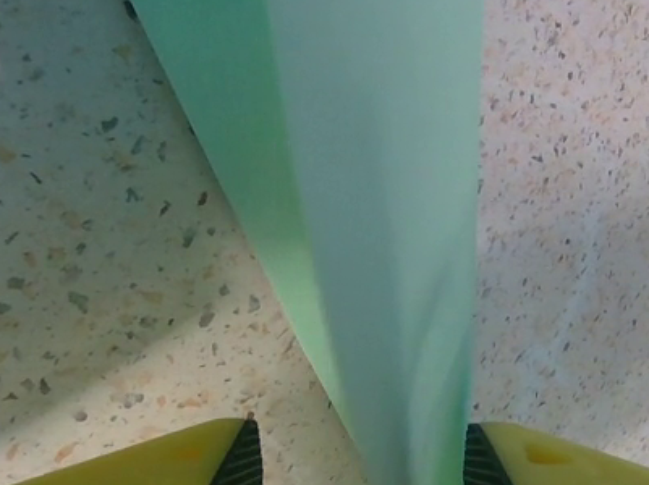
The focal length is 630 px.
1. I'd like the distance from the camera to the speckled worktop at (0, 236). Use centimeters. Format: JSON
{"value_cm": 8.9}
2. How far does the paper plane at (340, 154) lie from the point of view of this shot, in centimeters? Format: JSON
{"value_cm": 11.8}
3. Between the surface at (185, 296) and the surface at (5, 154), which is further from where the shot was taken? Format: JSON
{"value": "surface at (185, 296)"}
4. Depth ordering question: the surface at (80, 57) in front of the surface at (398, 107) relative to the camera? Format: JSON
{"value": true}
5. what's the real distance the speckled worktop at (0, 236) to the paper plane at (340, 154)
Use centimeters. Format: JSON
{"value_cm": 5.8}
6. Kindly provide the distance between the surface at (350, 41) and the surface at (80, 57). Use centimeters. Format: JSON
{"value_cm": 4.6}
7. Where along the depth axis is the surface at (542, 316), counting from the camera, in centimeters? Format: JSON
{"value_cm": 19.5}
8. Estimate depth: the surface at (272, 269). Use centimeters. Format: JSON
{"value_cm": 11.9}
